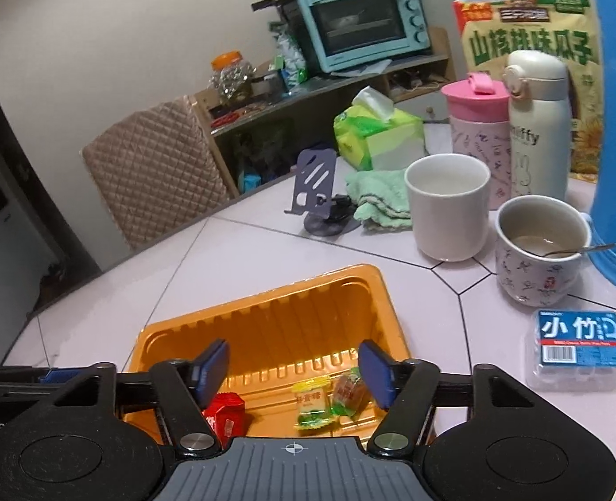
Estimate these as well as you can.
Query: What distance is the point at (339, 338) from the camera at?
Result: I'd say 26.8 centimetres.
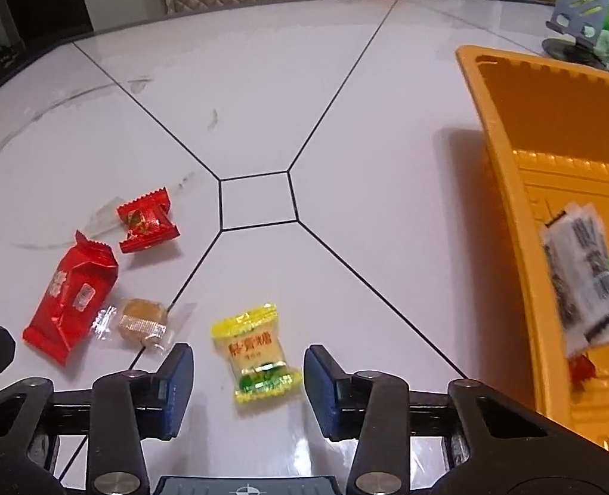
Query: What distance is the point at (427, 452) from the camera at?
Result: I'd say 16.5 centimetres.
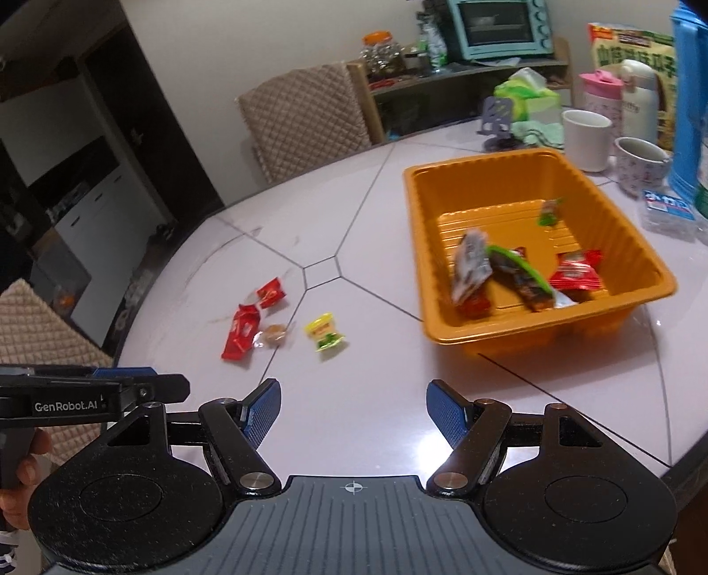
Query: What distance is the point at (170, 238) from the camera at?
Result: I'd say 265.9 centimetres.
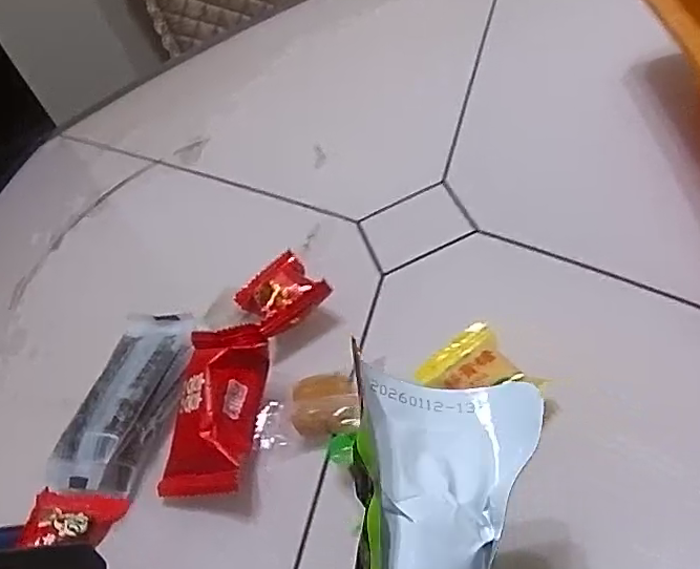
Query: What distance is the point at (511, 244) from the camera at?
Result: I'd say 32.2 centimetres.
